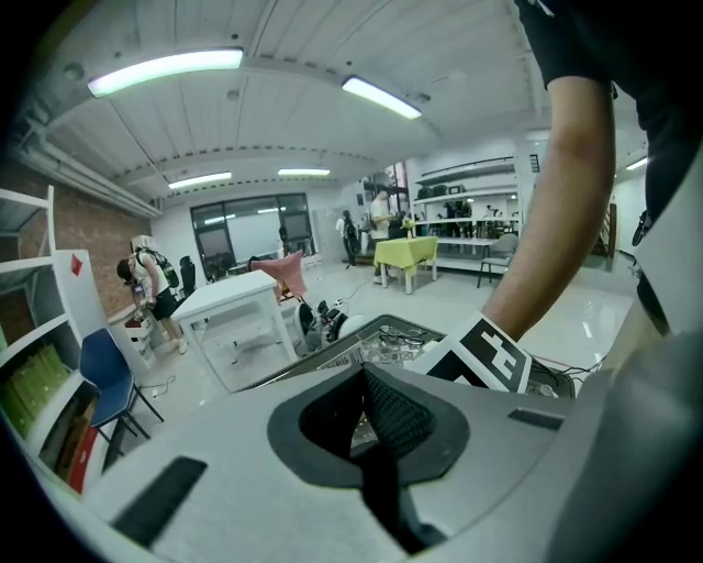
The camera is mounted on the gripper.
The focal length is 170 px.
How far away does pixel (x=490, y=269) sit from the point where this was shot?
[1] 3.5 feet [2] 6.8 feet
2

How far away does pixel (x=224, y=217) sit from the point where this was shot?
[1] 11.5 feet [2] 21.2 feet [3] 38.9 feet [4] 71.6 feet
1

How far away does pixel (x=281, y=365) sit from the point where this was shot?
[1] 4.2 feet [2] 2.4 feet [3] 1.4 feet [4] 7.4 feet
1

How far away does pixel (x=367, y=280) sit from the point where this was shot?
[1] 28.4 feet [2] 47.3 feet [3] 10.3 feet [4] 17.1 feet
3

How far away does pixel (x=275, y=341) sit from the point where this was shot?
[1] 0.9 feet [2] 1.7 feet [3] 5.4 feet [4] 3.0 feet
3

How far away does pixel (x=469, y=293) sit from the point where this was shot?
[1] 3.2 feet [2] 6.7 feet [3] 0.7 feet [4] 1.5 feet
2

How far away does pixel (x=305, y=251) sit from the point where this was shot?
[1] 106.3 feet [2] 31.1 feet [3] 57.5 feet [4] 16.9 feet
4

